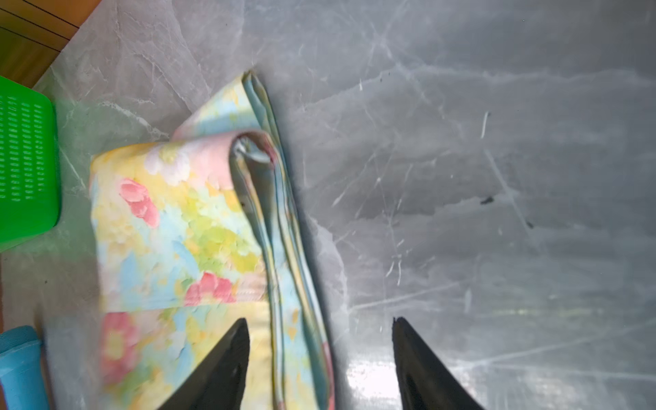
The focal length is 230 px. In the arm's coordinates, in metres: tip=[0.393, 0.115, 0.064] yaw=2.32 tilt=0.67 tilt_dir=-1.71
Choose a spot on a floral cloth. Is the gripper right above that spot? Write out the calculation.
Floral cloth: pixel (201, 257)
Going straight down, the gripper lands at: (360, 291)
Offset right in the image: about -0.114 m
Offset up in the image: about 0.013 m
Image right, in the arm's axes = (cos(yaw), sin(yaw)) = (cos(2.32), sin(2.32)) = (-0.681, 0.732)
Image up, in the arm's axes = (-sin(yaw), cos(yaw)) = (-0.732, -0.681)
Move = offset right * image right + offset up * image up = -0.114 * (-0.681, 0.732) + 0.013 * (-0.732, -0.681) = (0.068, -0.092) m
Goal = tip + move = (0.393, 0.115) + (0.068, -0.092) = (0.461, 0.023) m
Length of the move = sqrt(0.068^2 + (-0.092)^2) = 0.114 m
Lined up (within 0.02 m)? 0.114 >= 0.02, so no
